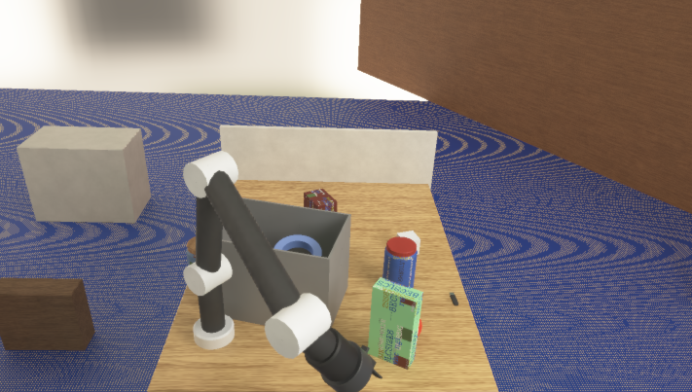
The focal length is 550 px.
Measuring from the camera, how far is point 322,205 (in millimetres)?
1492

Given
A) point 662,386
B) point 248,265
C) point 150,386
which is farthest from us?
point 662,386

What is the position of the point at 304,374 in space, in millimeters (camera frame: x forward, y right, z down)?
(1170, -89, 380)

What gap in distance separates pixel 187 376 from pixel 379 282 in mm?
448

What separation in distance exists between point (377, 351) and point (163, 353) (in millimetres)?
469

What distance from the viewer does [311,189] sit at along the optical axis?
1.922 m

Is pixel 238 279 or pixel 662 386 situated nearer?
pixel 238 279

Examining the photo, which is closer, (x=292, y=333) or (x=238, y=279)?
(x=292, y=333)

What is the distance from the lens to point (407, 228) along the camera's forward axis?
1.714 metres

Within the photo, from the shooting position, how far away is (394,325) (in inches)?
45.42

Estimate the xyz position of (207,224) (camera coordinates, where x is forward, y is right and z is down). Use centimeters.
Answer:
(107.1, -26.9, 5.5)

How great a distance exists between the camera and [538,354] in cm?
249.3

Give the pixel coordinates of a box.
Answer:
(394, 322)

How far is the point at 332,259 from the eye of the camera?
1194mm

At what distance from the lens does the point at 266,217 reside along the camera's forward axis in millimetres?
1396

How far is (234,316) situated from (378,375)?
461 millimetres

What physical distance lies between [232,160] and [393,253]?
0.510 meters

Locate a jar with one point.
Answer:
[400, 261]

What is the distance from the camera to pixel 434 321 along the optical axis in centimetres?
133.2
